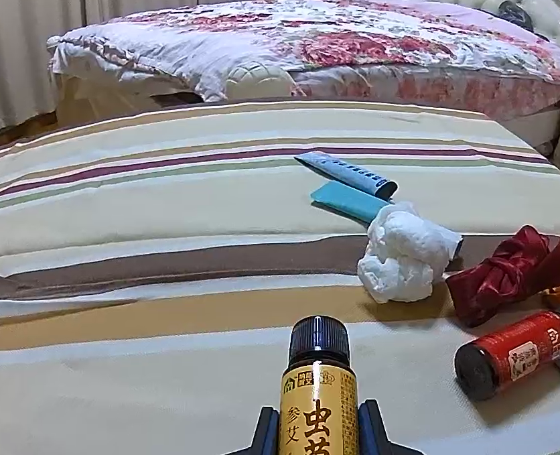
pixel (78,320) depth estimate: 17 cm
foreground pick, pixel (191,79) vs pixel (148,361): pixel (148,361)
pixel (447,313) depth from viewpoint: 17 cm
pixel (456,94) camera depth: 89 cm
